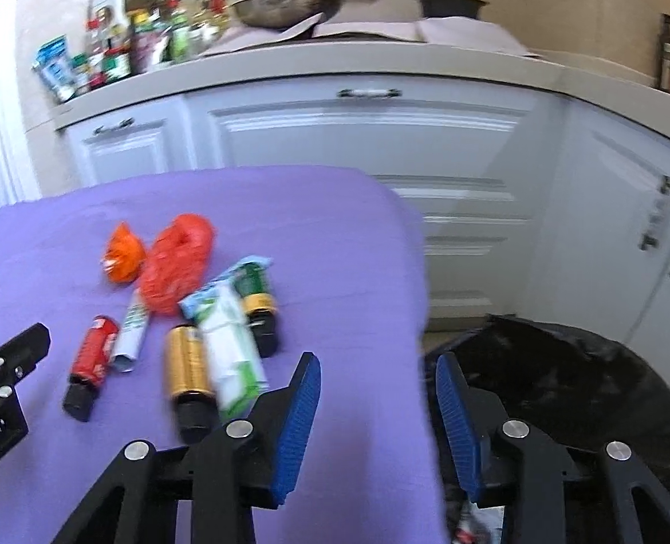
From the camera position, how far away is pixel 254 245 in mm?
302

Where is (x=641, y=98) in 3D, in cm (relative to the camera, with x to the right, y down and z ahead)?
(43.5, -26.0, 32.0)

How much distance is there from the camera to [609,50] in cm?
51.3

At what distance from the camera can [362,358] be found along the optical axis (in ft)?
0.628

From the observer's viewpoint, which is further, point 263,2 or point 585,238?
point 263,2

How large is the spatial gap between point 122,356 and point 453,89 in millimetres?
678

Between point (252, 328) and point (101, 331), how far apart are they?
4.33 inches

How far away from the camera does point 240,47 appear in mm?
639

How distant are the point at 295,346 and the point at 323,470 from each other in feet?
0.264

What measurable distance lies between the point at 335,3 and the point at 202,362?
0.916 m

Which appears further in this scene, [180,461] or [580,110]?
[580,110]

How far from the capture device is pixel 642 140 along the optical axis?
0.358 meters

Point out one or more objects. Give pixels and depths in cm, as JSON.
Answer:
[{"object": "wok", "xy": [287, 9], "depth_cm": 67.4}, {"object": "black-lined trash bin", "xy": [579, 393], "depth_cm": 28.3}]

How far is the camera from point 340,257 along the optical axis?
0.277m

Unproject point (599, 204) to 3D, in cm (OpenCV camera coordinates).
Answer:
(47.5, -12.7, 50.1)

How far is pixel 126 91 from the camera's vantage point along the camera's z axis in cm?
61.5

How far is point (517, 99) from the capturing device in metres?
0.585

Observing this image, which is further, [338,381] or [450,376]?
[338,381]
